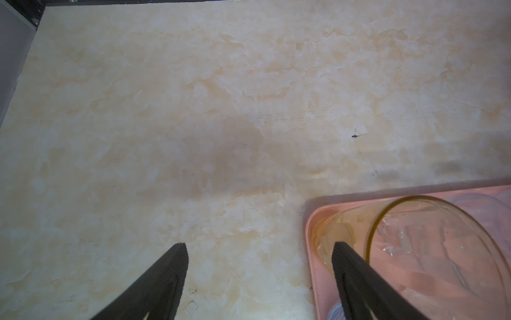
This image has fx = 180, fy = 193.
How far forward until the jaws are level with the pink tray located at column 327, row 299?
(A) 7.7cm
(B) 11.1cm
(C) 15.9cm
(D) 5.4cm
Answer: D
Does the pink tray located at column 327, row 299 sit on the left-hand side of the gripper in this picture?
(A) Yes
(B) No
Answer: B
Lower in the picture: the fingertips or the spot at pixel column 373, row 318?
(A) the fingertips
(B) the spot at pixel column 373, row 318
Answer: B
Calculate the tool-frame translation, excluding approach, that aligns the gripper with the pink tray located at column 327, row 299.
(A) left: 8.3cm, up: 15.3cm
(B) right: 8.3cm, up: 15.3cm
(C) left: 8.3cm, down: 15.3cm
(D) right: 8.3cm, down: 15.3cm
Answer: D
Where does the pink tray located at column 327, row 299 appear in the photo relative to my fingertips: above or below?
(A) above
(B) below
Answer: B
